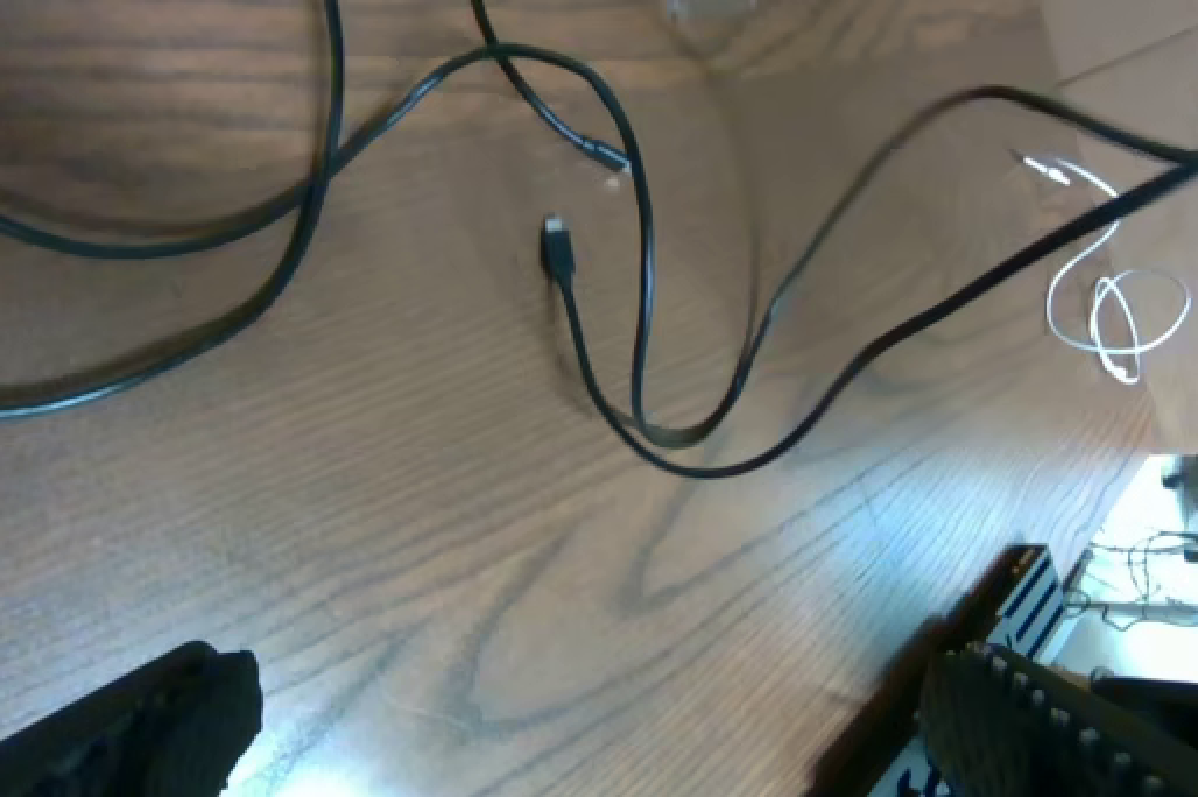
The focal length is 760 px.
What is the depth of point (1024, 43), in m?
0.711
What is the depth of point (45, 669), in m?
0.221
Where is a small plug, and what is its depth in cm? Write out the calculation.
Position in the image: (558, 259)
Opposite edges: (558, 217), (558, 283)
Size in pixels = 283 - 217 = 66 px
Physical size ≈ 3.1 cm
Depth = focal length × physical size / size in pixels = 760 × 3.1 / 66 = 35.7 cm
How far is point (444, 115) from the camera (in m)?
0.323
